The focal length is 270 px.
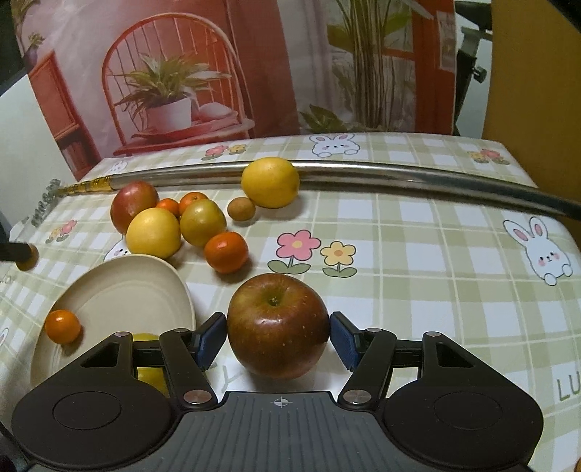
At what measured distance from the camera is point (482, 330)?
0.16m

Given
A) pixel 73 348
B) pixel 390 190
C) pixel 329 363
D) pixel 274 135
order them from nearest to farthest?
pixel 329 363 → pixel 73 348 → pixel 390 190 → pixel 274 135

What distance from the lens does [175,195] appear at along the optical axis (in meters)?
0.35

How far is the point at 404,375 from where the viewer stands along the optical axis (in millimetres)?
143

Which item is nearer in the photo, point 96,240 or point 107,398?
point 107,398

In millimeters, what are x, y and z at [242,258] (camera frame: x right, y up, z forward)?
(-31, -4, 229)

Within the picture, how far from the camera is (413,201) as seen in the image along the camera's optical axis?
26.3 centimetres

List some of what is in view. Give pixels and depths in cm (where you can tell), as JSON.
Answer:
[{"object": "dark red apple", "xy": [278, 325], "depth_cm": 11.9}, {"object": "yellow fruit", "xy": [151, 374]}, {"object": "brown fruit", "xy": [240, 208], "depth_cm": 27.5}, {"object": "desk", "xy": [418, 254], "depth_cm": 21.7}]

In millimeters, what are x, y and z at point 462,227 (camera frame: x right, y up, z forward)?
(184, 27, 226)

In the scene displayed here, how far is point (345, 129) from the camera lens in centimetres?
58.5

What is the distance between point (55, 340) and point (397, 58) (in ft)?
2.38

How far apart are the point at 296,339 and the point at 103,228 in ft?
1.16

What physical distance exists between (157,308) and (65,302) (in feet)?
0.41

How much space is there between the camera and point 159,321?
0.686ft

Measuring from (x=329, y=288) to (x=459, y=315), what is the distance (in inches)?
4.27

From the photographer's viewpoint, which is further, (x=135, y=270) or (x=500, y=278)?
(x=135, y=270)

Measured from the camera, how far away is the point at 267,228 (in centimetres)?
27.3

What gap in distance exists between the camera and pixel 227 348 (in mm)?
192
